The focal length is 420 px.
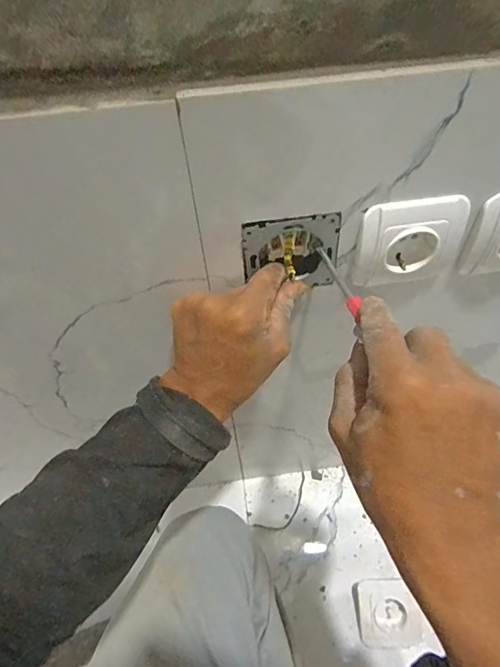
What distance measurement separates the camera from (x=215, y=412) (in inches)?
12.49

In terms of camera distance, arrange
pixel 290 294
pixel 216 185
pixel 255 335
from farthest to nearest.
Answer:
1. pixel 216 185
2. pixel 290 294
3. pixel 255 335

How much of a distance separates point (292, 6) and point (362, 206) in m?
0.127

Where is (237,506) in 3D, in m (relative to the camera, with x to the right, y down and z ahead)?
(-0.020, 0.275, 0.668)

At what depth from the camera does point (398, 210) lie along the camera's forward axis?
0.984 ft

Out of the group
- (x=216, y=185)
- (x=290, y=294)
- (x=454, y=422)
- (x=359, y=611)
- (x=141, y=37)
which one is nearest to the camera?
(x=454, y=422)

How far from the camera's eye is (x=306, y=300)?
14.41 inches

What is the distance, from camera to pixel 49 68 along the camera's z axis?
0.224 metres

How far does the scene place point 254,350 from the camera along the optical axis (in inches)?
11.91

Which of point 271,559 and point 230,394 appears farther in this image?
point 271,559

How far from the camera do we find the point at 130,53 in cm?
22.3

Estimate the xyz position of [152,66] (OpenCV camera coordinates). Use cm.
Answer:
(-5.3, -14.5, 22.9)

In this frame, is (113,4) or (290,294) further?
(290,294)

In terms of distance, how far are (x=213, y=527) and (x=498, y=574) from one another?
1.296 feet

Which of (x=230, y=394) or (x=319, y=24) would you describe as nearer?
(x=319, y=24)

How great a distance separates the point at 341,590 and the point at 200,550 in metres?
0.229

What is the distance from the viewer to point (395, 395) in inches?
7.94

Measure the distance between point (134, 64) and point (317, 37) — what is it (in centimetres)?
10.0

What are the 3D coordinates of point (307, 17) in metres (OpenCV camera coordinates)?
(0.030, -0.165, 0.220)

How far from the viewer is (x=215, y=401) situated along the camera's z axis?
313 mm

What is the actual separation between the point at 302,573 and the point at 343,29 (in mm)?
636

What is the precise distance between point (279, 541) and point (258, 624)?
162mm

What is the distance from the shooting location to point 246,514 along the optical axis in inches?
26.01
